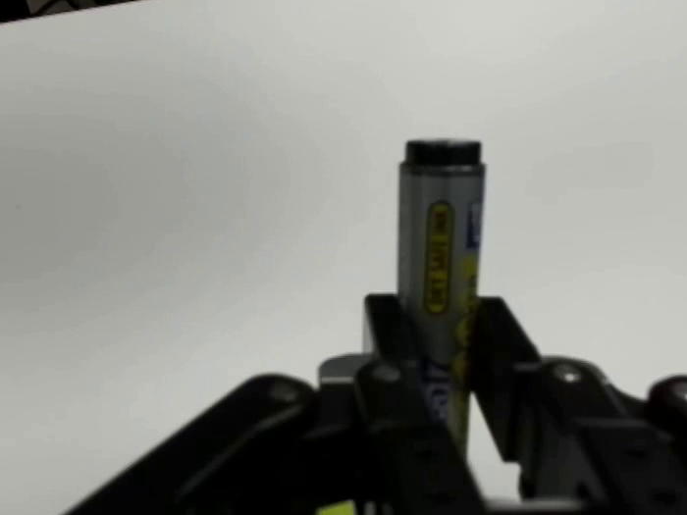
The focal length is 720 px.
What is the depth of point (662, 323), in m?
0.376
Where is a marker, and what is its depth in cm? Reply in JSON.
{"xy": [444, 171], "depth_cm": 16.0}
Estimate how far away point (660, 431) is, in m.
0.115
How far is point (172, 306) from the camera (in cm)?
34.3
